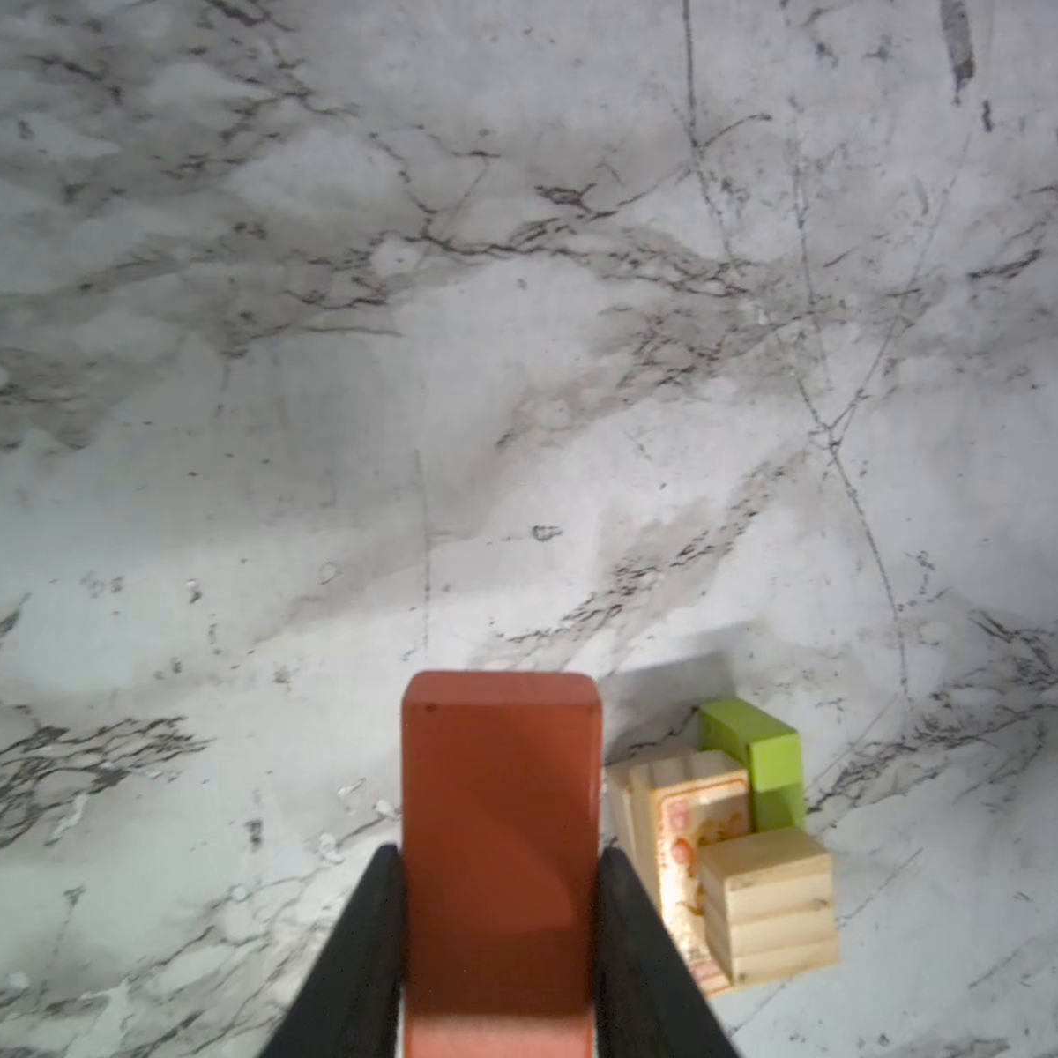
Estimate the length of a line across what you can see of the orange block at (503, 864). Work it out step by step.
True size ≈ 2.8 cm
Endpoints: (404, 864), (596, 864)
Apparent size = 596 - 404 = 192 px
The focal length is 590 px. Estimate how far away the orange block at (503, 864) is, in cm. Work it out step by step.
Distance from the camera = focal length * true size / apparent size = 590 * 2.8 / 192 = 8.6 cm
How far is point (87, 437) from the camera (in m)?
0.15
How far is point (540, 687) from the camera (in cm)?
9.2
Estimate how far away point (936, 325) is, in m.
0.20
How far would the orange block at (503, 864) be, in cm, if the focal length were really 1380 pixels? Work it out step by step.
Distance from the camera = focal length * true size / apparent size = 1380 * 2.8 / 192 = 20.1 cm
